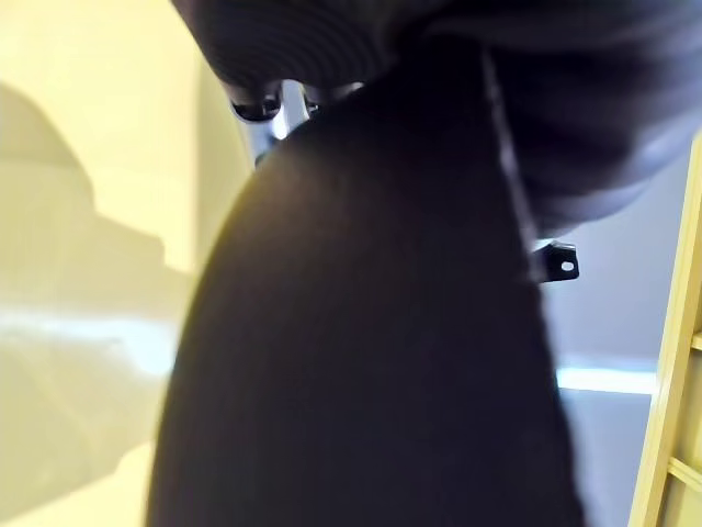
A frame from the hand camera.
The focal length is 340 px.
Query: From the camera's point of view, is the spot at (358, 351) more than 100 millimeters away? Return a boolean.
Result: False
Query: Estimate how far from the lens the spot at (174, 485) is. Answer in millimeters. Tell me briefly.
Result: It's 68 millimeters away.
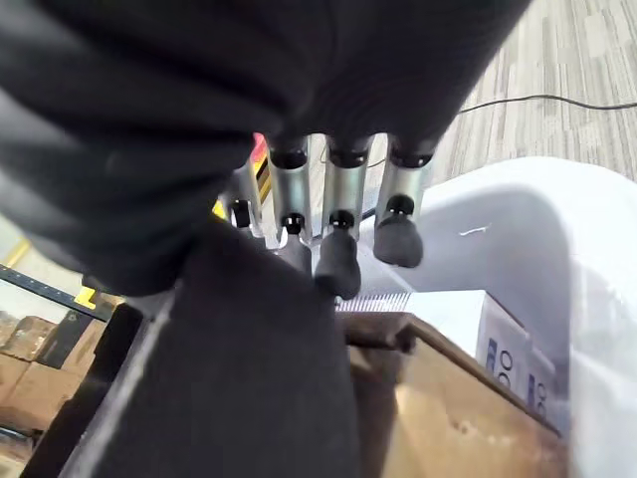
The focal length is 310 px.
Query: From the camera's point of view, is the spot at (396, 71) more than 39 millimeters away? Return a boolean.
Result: True
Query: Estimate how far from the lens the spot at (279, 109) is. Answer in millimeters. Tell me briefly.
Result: It's 65 millimeters away.
